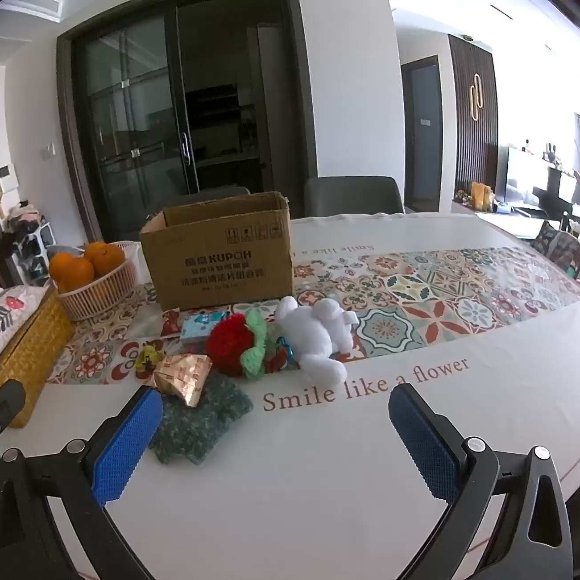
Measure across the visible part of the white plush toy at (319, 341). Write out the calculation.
Real size ≈ 8.9 cm
Endpoints: (282, 333), (352, 348)
Size in pixels = √((352 − 282)² + (348 − 333)²) = 72 px
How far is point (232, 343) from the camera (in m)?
0.303
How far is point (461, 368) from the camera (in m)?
0.293
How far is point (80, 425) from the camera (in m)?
0.268
